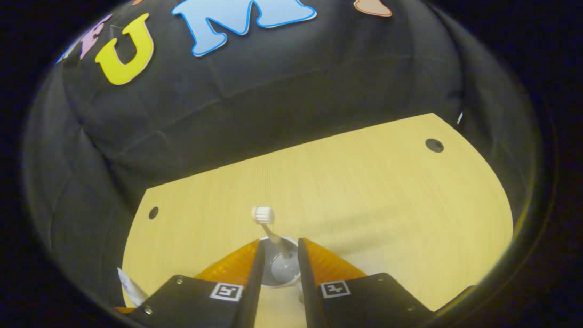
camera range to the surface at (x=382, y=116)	54.5 cm
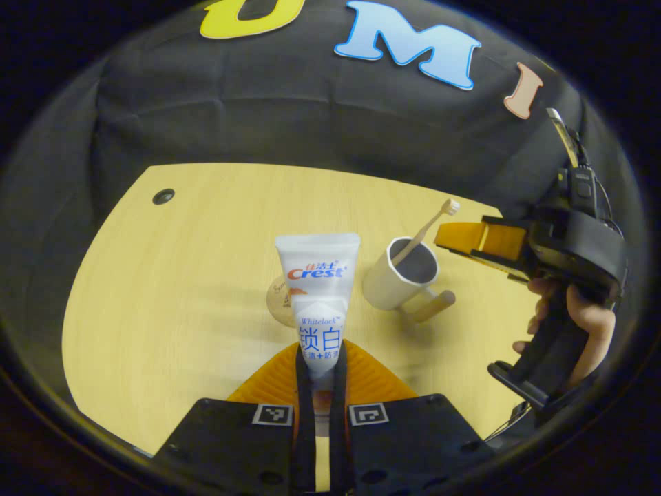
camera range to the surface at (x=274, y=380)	8.7 cm
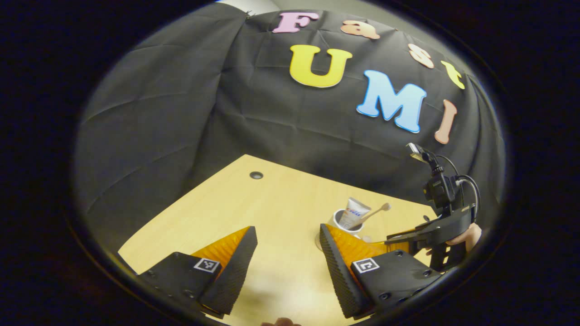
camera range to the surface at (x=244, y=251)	10.0 cm
